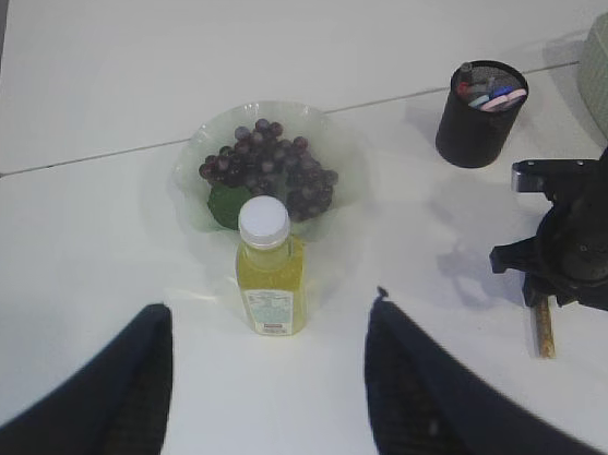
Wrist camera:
To line the gripper up with the bottle at 270,254, it needs to move 0.5 cm right.
Looking down the gripper's axis, the fingertips are behind the bottle at 270,254 by 28.7 cm.
